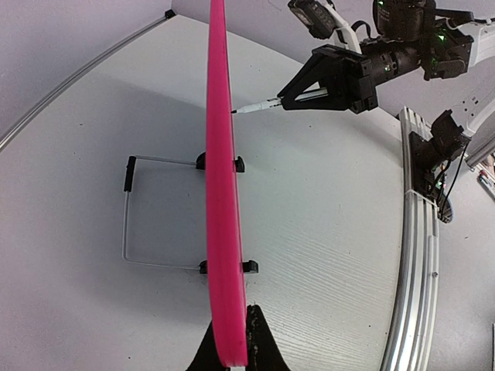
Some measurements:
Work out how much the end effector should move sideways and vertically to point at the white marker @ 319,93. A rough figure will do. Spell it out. Right: nine centimetres and up: six centimetres
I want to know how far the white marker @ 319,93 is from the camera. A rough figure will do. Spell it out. Twenty-nine centimetres
